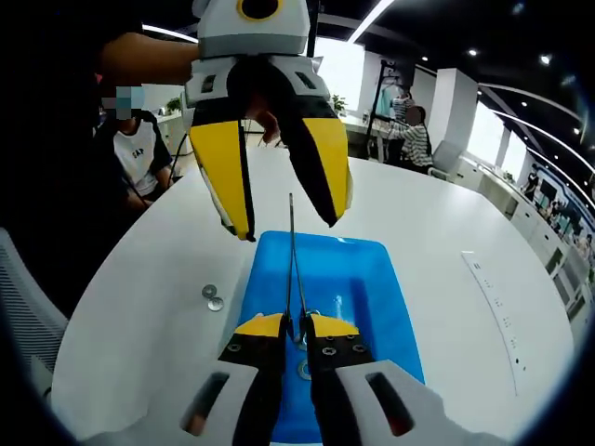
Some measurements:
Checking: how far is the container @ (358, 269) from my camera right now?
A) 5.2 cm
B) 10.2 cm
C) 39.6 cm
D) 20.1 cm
D
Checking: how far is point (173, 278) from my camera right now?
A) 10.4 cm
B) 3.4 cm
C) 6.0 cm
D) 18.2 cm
D
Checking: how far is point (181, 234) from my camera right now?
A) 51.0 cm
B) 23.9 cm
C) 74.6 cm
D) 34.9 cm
B
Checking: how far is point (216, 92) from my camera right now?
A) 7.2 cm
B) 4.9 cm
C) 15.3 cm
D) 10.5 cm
A
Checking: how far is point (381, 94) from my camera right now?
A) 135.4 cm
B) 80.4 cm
A
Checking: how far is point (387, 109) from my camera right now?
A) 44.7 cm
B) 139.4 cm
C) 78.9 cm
B
